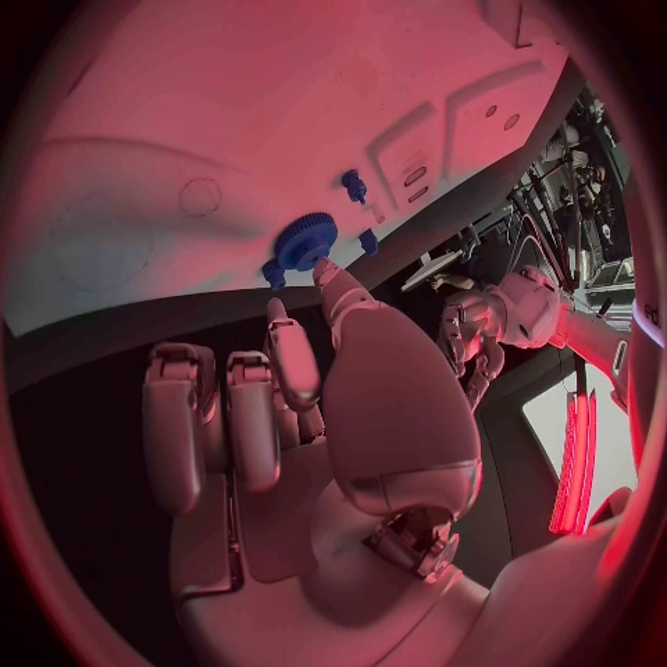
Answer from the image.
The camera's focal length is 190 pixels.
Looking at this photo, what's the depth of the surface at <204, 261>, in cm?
The surface at <204, 261> has a depth from the camera of 11.9 centimetres.

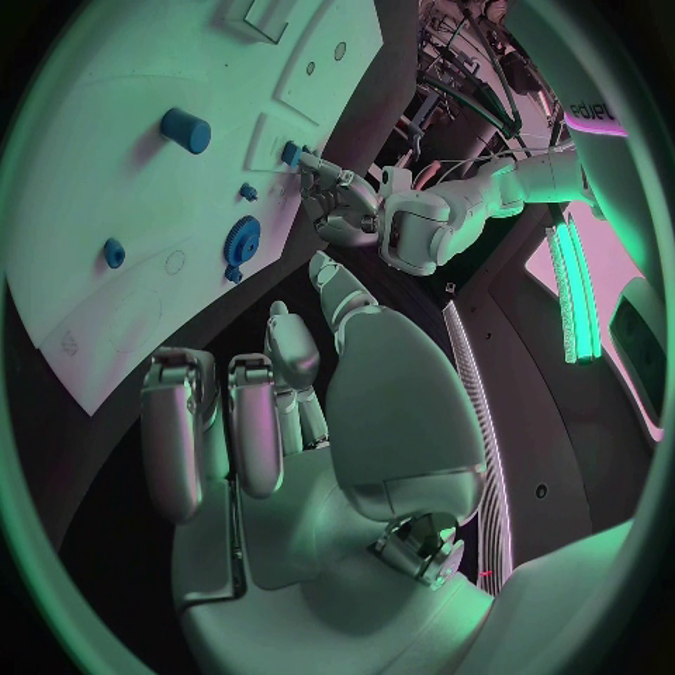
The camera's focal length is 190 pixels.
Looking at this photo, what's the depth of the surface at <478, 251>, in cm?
The surface at <478, 251> has a depth from the camera of 236.1 centimetres.

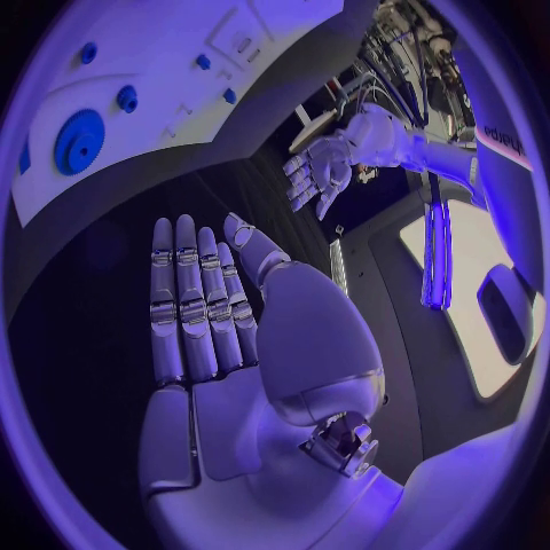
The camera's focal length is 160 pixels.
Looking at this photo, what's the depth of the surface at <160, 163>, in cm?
The surface at <160, 163> has a depth from the camera of 23.2 centimetres.

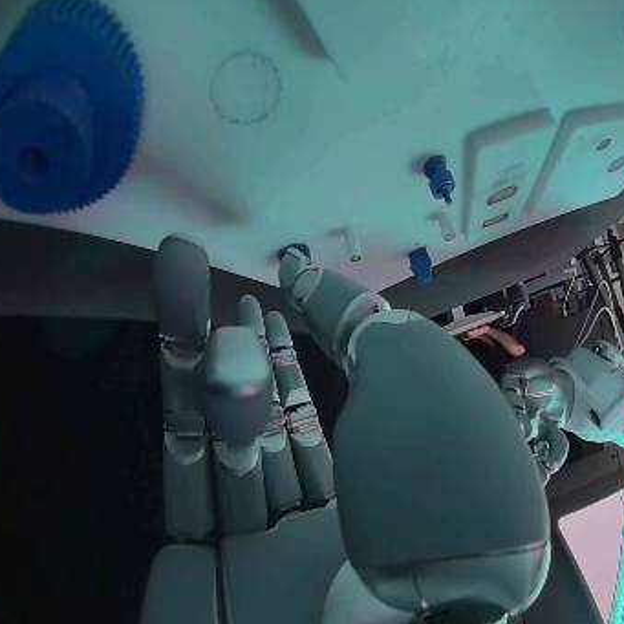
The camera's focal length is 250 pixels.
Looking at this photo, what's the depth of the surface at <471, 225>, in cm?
The surface at <471, 225> has a depth from the camera of 17.8 centimetres.

